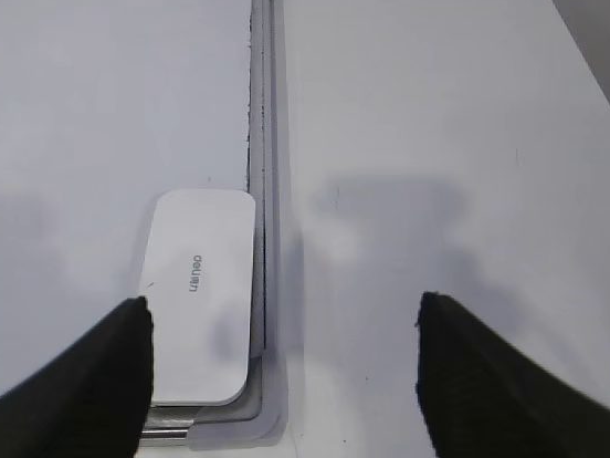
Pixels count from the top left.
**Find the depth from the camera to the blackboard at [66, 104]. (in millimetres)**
415 millimeters or so.

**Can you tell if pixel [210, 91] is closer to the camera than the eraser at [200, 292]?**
nope

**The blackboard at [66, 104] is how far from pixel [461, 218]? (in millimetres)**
Around 307 millimeters, point to point.

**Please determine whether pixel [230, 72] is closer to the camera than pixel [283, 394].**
nope

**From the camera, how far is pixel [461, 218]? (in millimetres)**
Around 373 millimeters.

